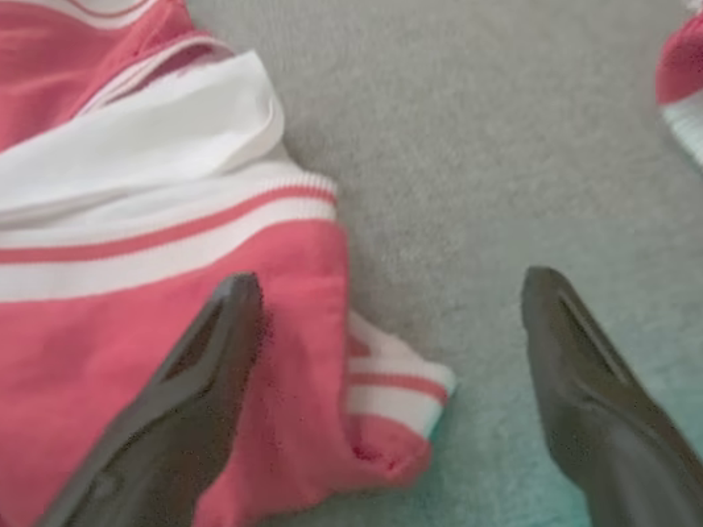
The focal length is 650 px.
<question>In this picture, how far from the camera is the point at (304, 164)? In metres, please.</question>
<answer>It's roughly 0.173 metres from the lens.</answer>
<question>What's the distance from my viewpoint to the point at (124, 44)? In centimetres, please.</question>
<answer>About 23.2 centimetres from the camera.</answer>
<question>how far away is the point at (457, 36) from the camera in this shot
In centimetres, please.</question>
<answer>I'd say 20.2 centimetres.</answer>
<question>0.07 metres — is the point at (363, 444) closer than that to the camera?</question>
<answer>no</answer>
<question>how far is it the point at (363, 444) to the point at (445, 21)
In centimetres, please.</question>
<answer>Somewhere around 15.6 centimetres.</answer>
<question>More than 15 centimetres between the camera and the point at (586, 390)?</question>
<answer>no</answer>
